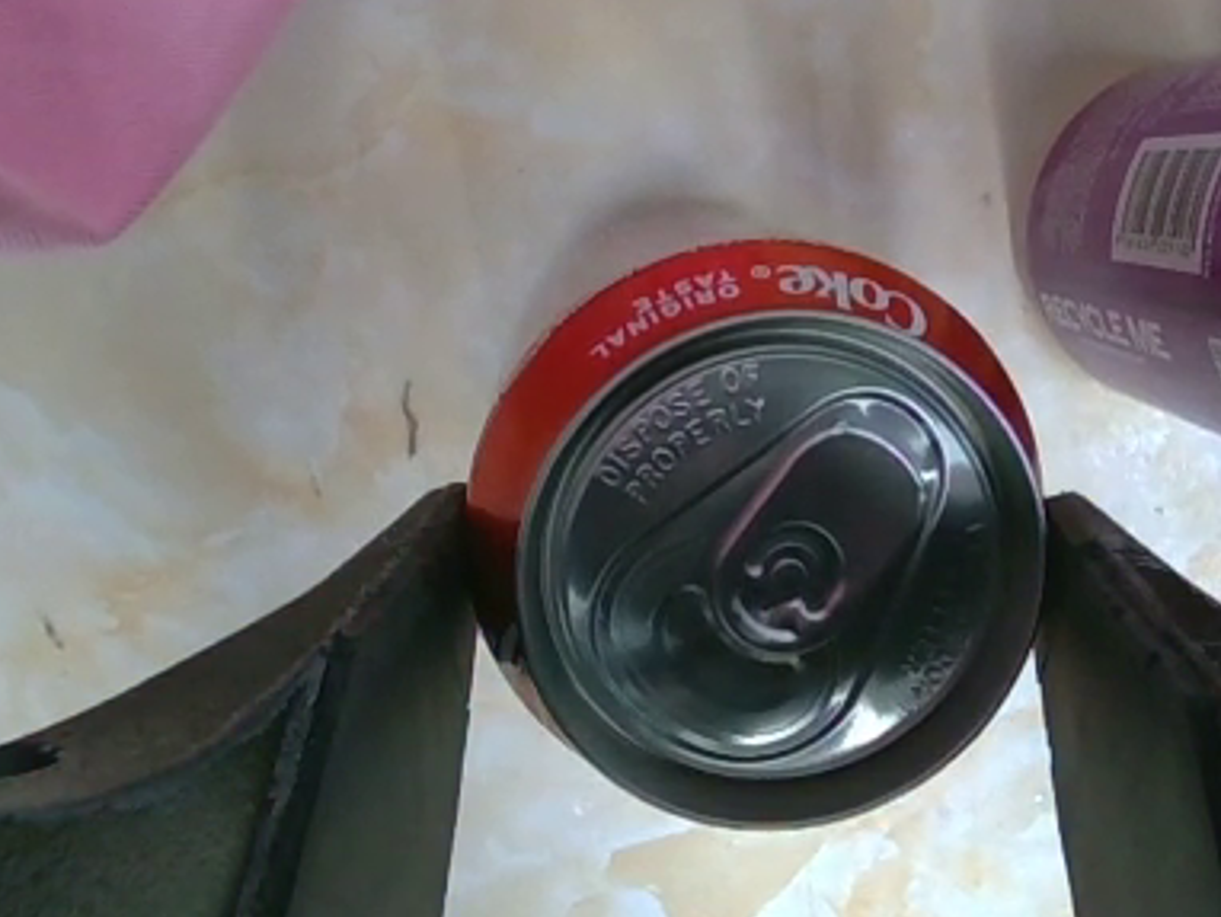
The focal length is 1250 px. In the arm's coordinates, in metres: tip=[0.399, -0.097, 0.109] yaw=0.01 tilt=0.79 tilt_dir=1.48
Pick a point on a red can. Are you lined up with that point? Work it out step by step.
Red can: at (759, 528)
Going straight down, the gripper lands at: (765, 529)
Offset right in the image ≈ -0.003 m
Offset up in the image ≈ 0.005 m
Image right, in the arm's axes = (cos(yaw), sin(yaw)) = (cos(0.01), sin(0.01)) = (1.000, 0.010)
Image up, in the arm's axes = (-sin(yaw), cos(yaw)) = (-0.010, 1.000)
Move = offset right × image right + offset up × image up = -0.003 × (1.000, 0.010) + 0.005 × (-0.010, 1.000) = (-0.003, 0.005) m
Target = tip + move = (0.399, -0.097) + (-0.003, 0.005) = (0.396, -0.092) m
Distance to move = √((-0.003)² + 0.005²) = 0.006 m
Lined up (within 0.02 m)? 0.006 < 0.02, so yes
